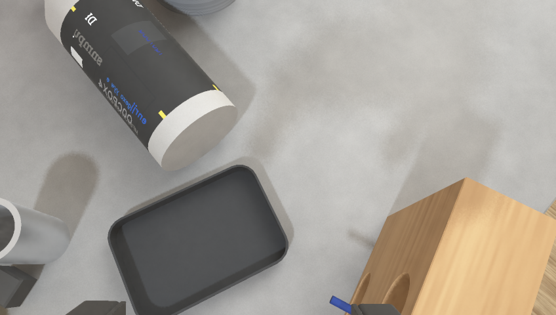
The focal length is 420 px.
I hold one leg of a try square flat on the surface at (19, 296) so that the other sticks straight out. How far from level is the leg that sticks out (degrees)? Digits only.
0

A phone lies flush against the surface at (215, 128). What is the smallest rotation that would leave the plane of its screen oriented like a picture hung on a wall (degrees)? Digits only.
0

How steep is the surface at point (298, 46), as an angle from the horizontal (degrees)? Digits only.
0

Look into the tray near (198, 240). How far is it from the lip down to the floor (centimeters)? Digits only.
1.4

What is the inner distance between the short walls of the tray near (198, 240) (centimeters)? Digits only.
11.2

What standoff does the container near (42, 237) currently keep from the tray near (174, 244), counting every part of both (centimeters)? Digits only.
3.3

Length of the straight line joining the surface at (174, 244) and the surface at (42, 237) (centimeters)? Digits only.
8.5

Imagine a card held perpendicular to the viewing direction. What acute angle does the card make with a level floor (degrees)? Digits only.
16

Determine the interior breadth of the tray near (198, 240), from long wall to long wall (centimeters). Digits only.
7.5

